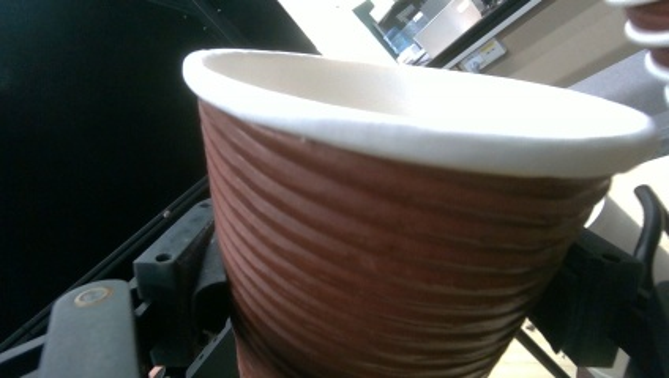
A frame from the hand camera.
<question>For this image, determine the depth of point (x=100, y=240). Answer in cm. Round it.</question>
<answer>101 centimeters</answer>
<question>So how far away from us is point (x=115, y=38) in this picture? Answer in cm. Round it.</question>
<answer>117 centimeters</answer>
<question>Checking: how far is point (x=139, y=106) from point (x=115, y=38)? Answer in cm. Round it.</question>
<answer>25 centimeters</answer>
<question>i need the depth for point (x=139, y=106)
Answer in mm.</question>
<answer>1175 millimeters</answer>
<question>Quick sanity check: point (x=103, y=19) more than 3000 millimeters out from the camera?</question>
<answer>No</answer>
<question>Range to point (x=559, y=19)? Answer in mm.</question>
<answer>1228 millimeters</answer>
